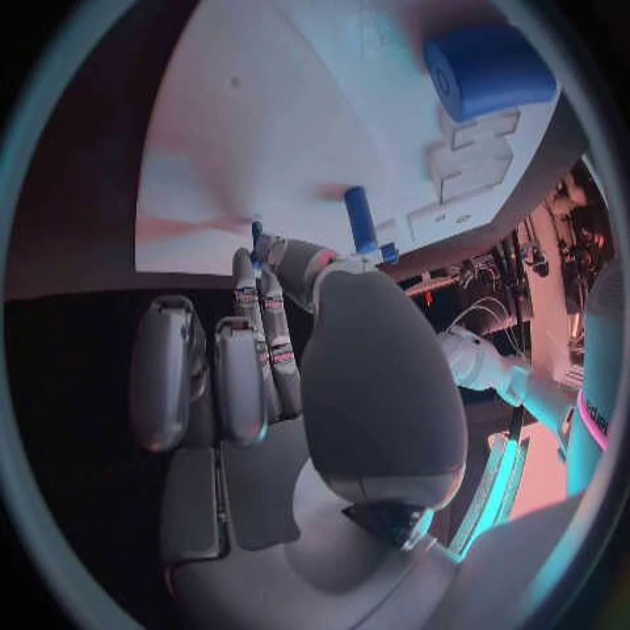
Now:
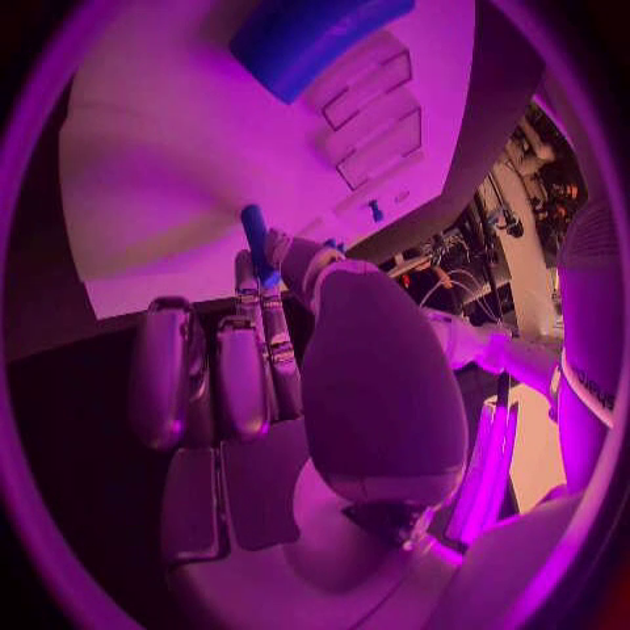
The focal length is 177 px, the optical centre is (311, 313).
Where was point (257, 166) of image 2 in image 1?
[377, 154]
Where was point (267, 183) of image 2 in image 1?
[375, 173]
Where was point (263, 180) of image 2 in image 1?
[373, 169]
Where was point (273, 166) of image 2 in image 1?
[388, 159]
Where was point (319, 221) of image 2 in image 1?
[392, 222]
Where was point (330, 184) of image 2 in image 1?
[418, 192]
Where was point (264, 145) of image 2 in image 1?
[392, 137]
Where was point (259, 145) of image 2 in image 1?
[388, 135]
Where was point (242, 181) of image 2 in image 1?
[357, 162]
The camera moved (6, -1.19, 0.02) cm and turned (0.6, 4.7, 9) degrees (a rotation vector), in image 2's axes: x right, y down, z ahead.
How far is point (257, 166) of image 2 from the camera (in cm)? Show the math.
Match in image 1: (377, 154)
Lens distortion: too large to triangulate
Depth by eye ≈ 10.3 cm
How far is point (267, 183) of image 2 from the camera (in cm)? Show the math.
Match in image 1: (375, 173)
Lens distortion: too large to triangulate
Depth by eye ≈ 12.1 cm
